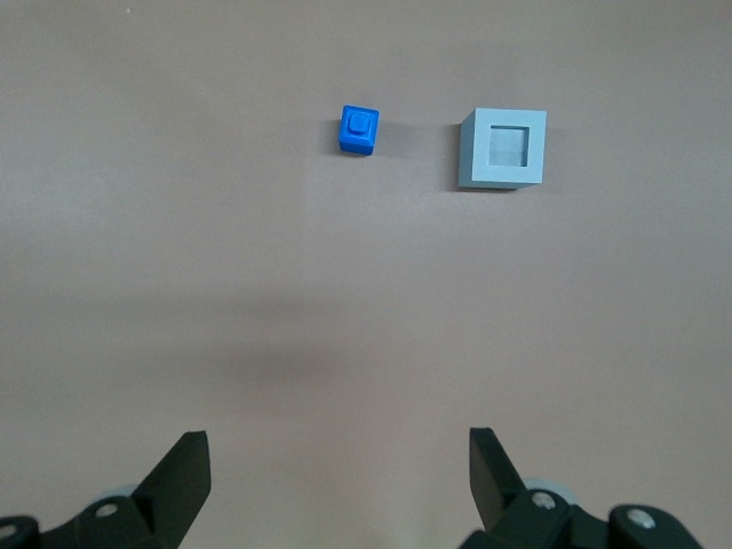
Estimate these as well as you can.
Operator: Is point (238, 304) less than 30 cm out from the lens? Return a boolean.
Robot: False
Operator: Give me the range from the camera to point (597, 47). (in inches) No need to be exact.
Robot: 24 in
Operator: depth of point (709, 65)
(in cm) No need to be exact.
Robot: 63 cm
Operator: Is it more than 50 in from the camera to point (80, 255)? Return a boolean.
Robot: False
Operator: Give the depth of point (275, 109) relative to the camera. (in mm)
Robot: 614 mm
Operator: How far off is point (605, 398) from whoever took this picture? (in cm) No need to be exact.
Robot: 67 cm
